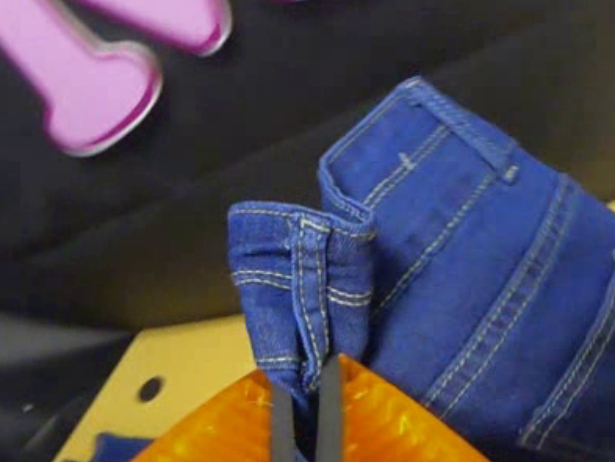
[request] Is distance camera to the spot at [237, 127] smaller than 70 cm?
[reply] yep
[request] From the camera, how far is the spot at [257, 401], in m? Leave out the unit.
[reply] 0.123
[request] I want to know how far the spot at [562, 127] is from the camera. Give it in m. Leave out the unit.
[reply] 0.354
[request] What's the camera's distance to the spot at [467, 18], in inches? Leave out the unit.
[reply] 11.4
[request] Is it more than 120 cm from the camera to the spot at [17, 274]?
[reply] nope
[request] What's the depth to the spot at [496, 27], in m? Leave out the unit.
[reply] 0.293
